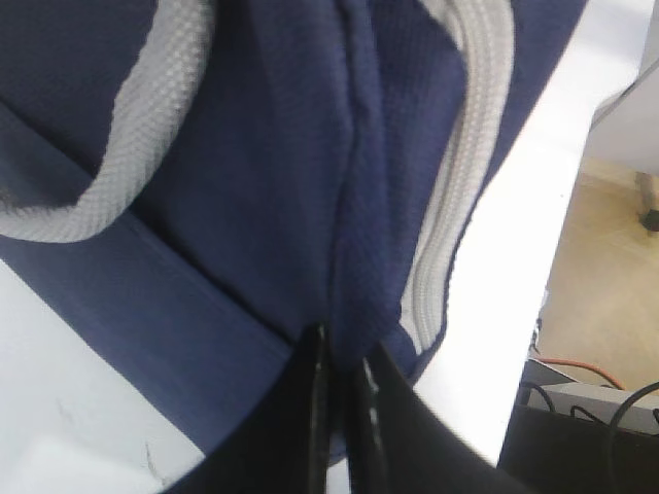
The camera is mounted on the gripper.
Operator: Of the spot at pixel x=133, y=454 and the spot at pixel x=642, y=361, which has the smaller depth?
Robot: the spot at pixel x=133, y=454
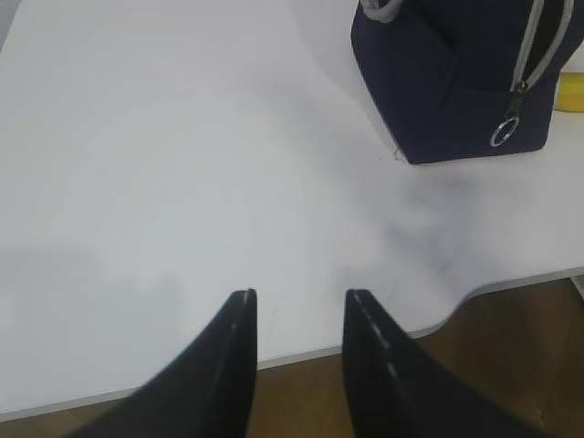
Operator: Of the spot at pixel x=422, y=323 and the spot at pixel x=355, y=149, which has the smaller depth?
Robot: the spot at pixel x=422, y=323
